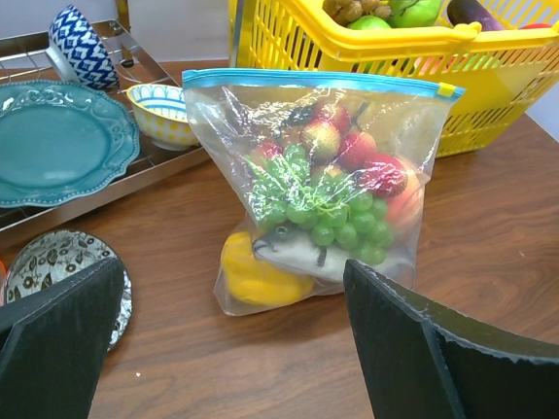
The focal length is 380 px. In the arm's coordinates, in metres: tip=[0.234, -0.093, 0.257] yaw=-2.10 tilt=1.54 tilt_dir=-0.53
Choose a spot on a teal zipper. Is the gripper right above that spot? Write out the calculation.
Teal zipper: at (212, 77)
Where the gripper would land: (204, 408)
Error right in the image ≈ -0.018 m (as if seen from straight overhead; perspective puts the point's pixel right of the landing spot)
Error up in the image ≈ 0.179 m
Image right, in the arm's axes = (cos(yaw), sin(yaw)) = (cos(-2.10), sin(-2.10)) = (-0.505, -0.863)
Image up, in the arm's axes = (-sin(yaw), cos(yaw)) = (0.863, -0.505)
Move = error right × image right + error up × image up = -0.018 × (-0.505, -0.863) + 0.179 × (0.863, -0.505) = (0.164, -0.075) m
New position = tip + move = (0.234, -0.093) + (0.164, -0.075) = (0.398, -0.168) m
Distance to move = √(0.164² + (-0.075)²) = 0.180 m
Lined up (within 0.02 m)? 0.180 ≥ 0.02, so no
